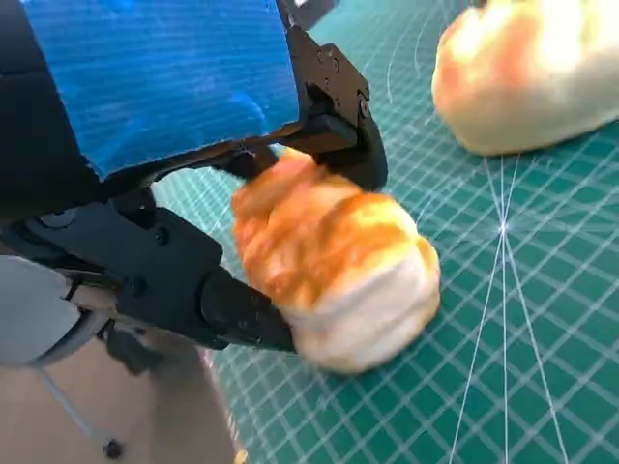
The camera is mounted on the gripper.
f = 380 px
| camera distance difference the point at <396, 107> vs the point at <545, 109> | 91 mm |
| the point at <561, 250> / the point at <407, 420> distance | 76 mm |
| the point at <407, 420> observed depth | 120 mm |
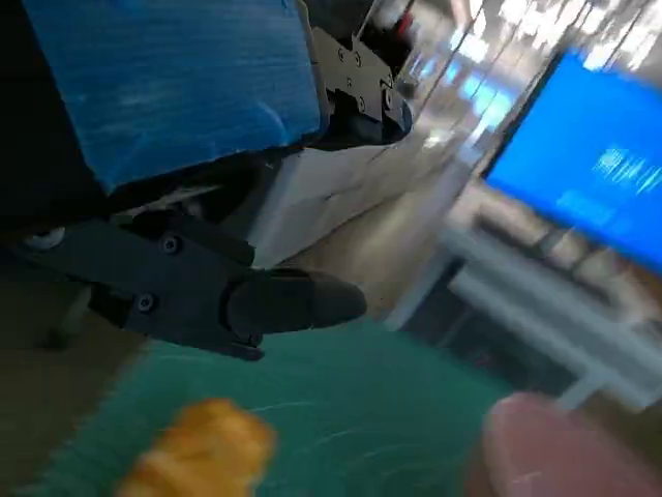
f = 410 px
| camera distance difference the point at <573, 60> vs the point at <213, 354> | 456 mm |
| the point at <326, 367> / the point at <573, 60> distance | 801 mm |
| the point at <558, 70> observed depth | 815 mm |
